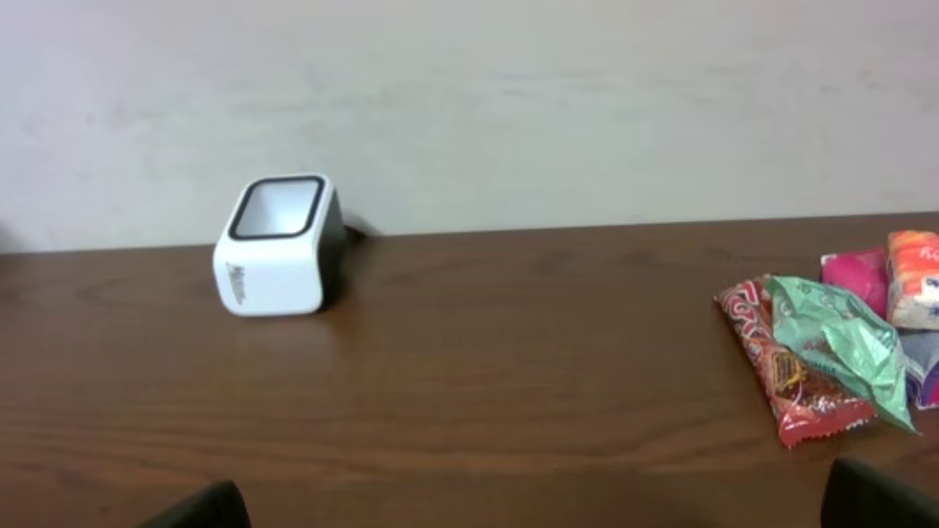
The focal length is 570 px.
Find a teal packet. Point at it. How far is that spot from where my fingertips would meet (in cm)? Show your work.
Where the fingertips would meet: at (520, 524), depth ≈ 9.5 cm
Teal packet: at (830, 328), depth ≈ 34.7 cm
Forward = object depth − fingertip depth = 34.7 − 9.5 = 25.2 cm
Right of the fingertips ≈ 18.9 cm
Down from the fingertips ≈ -2.6 cm
Distance = √(forward² + right² + down²) = √(25.2² + 18.9² + (-2.6)²) = 31.6 cm
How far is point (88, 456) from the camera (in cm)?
35.2
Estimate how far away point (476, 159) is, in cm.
58.2
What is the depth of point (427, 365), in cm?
41.6
